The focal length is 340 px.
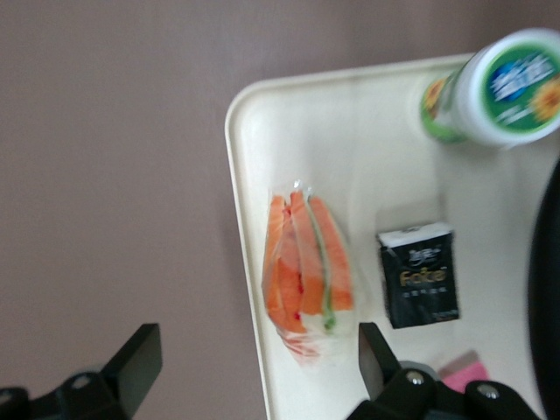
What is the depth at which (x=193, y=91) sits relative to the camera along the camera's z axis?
0.851 feet

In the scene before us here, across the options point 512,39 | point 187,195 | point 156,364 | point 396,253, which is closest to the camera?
point 156,364

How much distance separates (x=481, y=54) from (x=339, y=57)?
0.10 meters

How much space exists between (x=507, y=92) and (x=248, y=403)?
312 millimetres

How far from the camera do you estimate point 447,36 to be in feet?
0.79

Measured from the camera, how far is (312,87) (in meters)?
0.25

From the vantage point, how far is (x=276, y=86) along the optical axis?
24.8 cm

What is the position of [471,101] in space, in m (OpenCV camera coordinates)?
(0.095, -0.055, 0.170)

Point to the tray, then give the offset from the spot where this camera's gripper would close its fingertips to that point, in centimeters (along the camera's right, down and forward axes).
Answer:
(255, 220), offset (-1.3, -4.6, 11.7)

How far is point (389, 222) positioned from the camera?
0.875 feet

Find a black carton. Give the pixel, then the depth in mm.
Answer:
[420, 276], 245 mm

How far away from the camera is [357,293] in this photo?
280 millimetres

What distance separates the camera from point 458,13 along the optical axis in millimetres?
238

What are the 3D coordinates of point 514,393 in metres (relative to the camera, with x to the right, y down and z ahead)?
(0.061, 0.048, 0.088)

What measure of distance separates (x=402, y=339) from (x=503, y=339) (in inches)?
3.34

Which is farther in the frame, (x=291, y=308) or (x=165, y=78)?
(x=165, y=78)

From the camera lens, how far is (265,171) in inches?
10.41

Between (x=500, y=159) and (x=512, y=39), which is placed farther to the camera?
(x=500, y=159)

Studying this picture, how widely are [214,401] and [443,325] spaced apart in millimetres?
215
